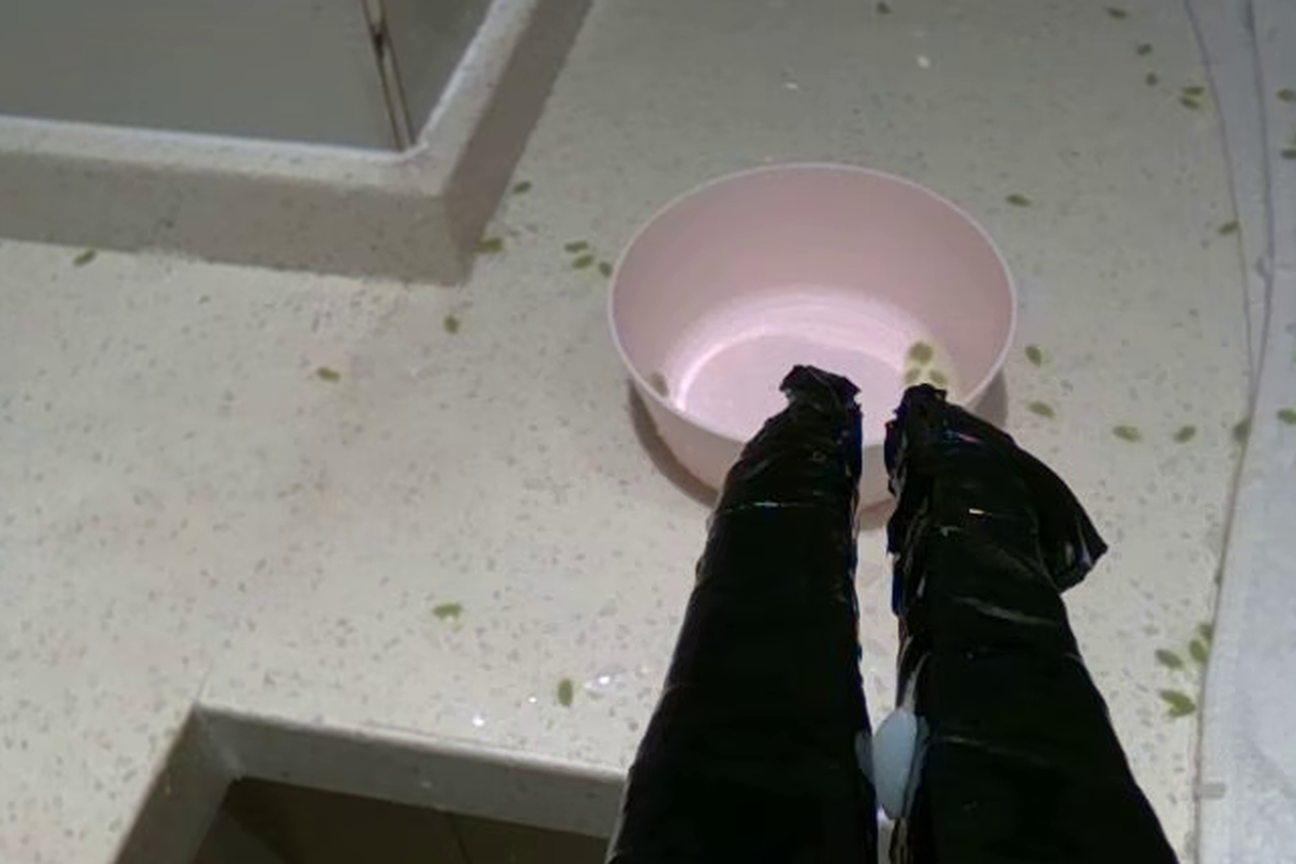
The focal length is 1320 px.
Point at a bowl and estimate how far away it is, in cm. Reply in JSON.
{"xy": [808, 264], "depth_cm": 45.1}
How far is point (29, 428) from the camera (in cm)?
42.5
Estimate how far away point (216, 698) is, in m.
0.364
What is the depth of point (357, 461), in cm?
41.5
